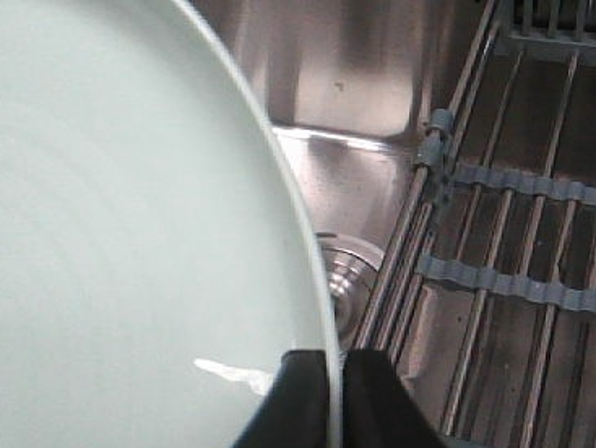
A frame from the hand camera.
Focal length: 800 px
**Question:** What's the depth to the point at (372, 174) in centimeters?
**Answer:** Approx. 61.1 centimetres

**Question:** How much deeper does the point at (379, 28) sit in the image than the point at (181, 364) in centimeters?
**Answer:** Approx. 40.3 centimetres

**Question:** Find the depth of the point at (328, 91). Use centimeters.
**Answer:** Approx. 62.2 centimetres

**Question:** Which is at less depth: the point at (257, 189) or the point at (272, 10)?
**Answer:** The point at (257, 189)

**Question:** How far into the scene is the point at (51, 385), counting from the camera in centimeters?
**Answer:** Approx. 16.6 centimetres

